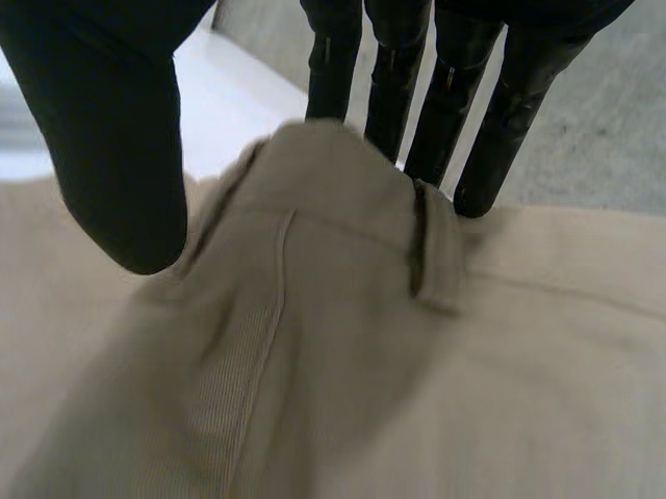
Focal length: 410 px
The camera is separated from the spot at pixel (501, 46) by 21 in.
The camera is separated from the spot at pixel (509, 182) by 21 in.
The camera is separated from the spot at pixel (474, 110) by 22 in.
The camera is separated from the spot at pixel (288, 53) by 29 in.
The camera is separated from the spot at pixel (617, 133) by 18 in.
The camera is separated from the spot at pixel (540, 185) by 21 in.
